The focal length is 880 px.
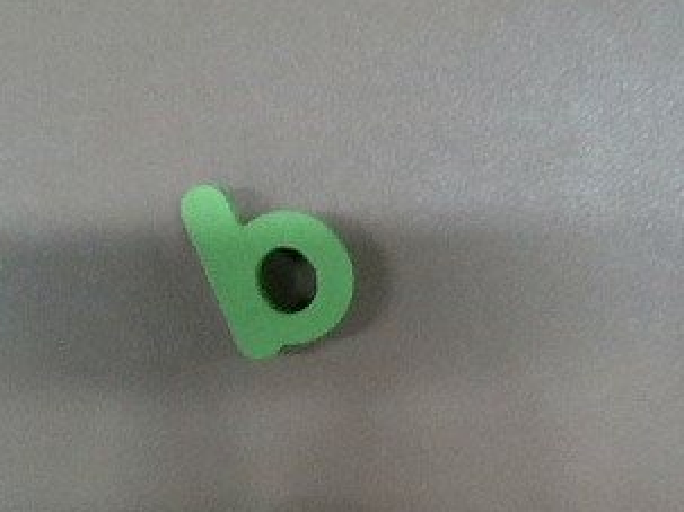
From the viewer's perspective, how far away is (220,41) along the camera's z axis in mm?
164

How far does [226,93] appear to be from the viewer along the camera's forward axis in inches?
6.47

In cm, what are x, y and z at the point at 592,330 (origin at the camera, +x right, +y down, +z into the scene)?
(4.7, 1.4, 15.8)

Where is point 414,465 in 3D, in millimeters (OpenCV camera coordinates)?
(14, 40, 163)

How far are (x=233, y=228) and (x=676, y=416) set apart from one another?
0.088m

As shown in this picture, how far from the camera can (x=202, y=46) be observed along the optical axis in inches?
6.48

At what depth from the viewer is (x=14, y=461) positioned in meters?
0.172

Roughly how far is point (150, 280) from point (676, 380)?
100 mm

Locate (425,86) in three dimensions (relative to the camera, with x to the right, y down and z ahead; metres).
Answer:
(0.016, -0.031, 0.160)

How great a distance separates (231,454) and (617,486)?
0.073 m

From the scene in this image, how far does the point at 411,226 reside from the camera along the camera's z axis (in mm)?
161

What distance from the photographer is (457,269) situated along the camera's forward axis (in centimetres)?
16.1

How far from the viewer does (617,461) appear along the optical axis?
15.8cm

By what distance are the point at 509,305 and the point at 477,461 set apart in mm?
30

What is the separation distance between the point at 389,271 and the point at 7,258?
0.070 meters

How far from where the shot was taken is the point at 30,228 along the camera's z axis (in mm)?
170

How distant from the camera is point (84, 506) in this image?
17.0 cm
